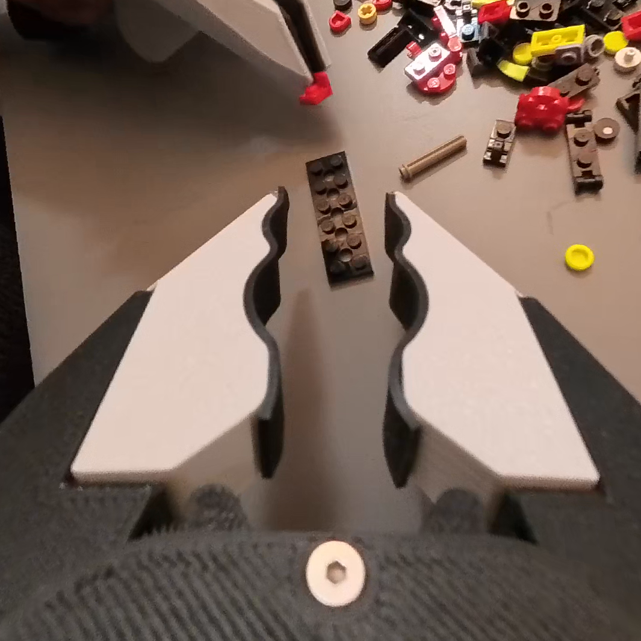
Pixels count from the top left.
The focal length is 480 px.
Query: What's the camera's distance to the spot at pixel (628, 263), in centimetres? A rough figure will do. Tell me briefly.
Result: The depth at the spot at pixel (628, 263) is 14 centimetres.
Query: What's the camera's distance to the tan pin at (432, 155), in centimetres? A rough figure will do. Tell me briefly.
Result: The depth at the tan pin at (432, 155) is 16 centimetres.
Query: What's the camera's distance to the black studded plate at (337, 217), in centimetres? A rough figure will do. Use a full sentence.
Result: The depth at the black studded plate at (337, 217) is 17 centimetres.
Query: What's the camera's distance to the yellow round stud at (580, 257), in centimetres? A rough figure will do. Use a full sentence.
Result: The depth at the yellow round stud at (580, 257) is 15 centimetres.
Query: What's the camera's distance to the spot at pixel (580, 162), in centimetres? A rough figure will do. Tell me briefly.
Result: The depth at the spot at pixel (580, 162) is 15 centimetres.
Query: What's the camera's distance to the spot at pixel (533, 252), in centimetres? A rough figure will do. Tell me briefly.
Result: The depth at the spot at pixel (533, 252) is 15 centimetres.
Query: Are the camera and the spot at pixel (25, 424) less than 5.7 centimetres apart? (yes/no)
Result: No
